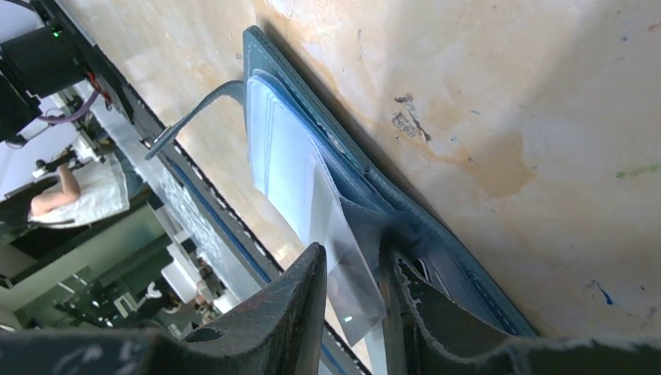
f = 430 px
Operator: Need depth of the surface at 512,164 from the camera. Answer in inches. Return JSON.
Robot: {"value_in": 3.3}
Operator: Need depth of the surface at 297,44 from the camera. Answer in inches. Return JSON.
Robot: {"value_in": 4.9}
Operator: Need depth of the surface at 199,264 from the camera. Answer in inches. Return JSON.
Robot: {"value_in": 37.6}
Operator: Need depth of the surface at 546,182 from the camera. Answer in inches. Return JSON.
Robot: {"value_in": 3.2}
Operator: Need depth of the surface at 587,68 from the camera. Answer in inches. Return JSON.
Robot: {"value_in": 2.4}
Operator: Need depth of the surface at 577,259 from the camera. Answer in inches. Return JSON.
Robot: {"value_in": 3.4}
